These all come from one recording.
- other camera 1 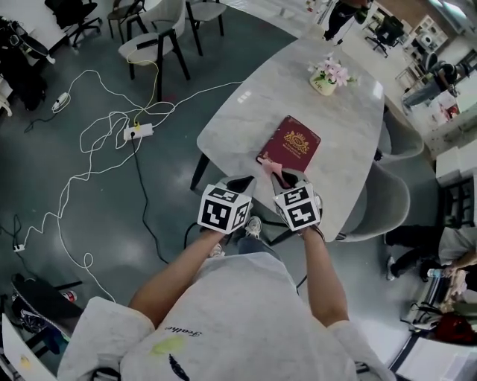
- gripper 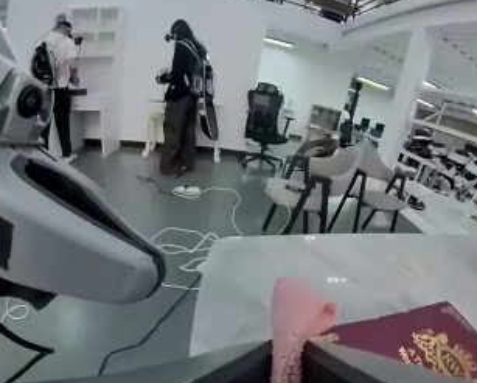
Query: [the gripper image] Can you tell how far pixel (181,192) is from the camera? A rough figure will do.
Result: ~7 feet
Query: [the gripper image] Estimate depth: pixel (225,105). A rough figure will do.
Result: ~11 feet
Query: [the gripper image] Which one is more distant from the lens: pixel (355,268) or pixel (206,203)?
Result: pixel (206,203)
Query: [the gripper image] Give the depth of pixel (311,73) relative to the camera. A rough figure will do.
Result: ~15 feet
